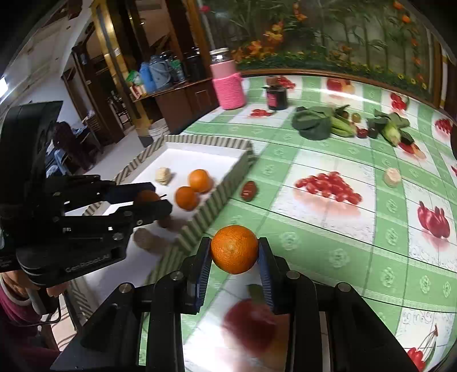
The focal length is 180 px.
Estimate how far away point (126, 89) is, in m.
1.531
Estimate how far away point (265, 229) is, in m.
0.194
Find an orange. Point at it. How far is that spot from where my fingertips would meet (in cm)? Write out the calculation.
Where the fingertips would meet: pixel (234, 245), depth: about 12.9 cm
Orange: pixel (234, 244), depth: about 10.4 cm
Ahead = object depth - fingertip depth = 10.4 - 12.9 = -2.5 cm
Right of the fingertips: about 0.0 cm
Down from the fingertips: about -0.8 cm
Distance = sqrt(ahead^2 + right^2 + down^2) = sqrt((-2.5)^2 + 0.0^2 + (-0.8)^2) = 2.6 cm
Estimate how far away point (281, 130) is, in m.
0.332
